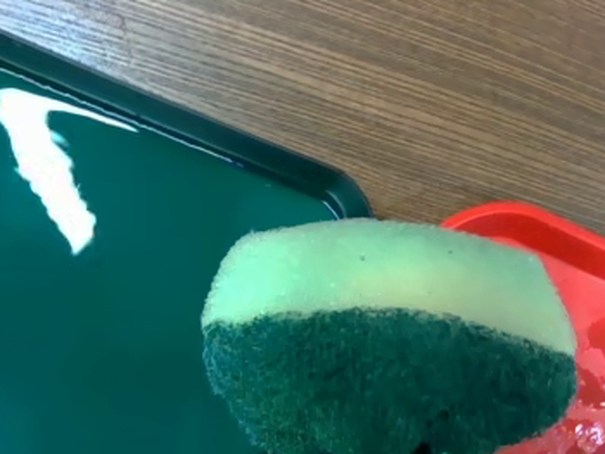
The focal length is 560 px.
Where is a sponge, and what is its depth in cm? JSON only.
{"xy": [388, 330], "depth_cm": 7.8}
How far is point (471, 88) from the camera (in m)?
0.254
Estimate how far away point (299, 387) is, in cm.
8.1
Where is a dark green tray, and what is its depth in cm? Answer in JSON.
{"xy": [45, 201], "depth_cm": 21.7}
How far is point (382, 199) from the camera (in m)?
0.248
